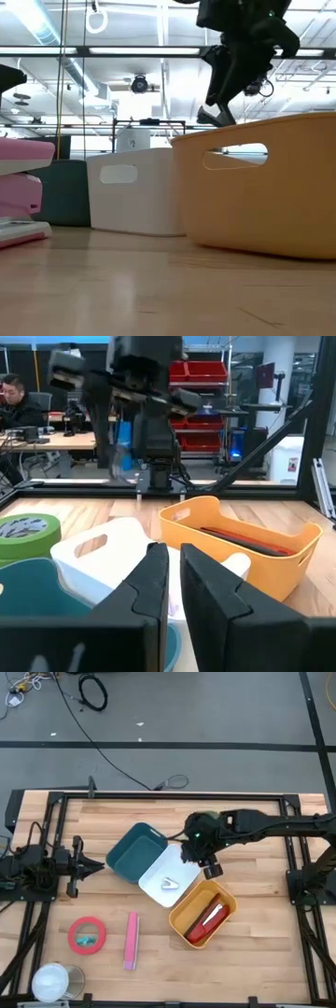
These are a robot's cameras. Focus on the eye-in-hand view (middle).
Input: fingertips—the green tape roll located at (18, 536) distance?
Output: 39.9 centimetres
